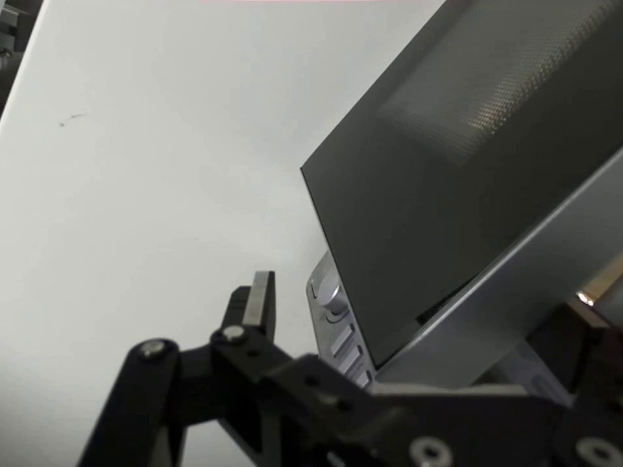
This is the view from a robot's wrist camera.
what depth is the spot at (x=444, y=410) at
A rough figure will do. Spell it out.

nine centimetres

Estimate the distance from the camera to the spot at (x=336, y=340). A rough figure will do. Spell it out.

twenty-nine centimetres

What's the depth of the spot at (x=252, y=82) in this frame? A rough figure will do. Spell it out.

thirty-four centimetres

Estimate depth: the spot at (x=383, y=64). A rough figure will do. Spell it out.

thirty-four centimetres

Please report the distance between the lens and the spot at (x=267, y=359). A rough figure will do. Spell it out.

ten centimetres

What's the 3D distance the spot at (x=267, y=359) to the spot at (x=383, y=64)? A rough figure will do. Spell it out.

twenty-nine centimetres

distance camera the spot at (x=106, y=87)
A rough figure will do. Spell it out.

thirty-three centimetres

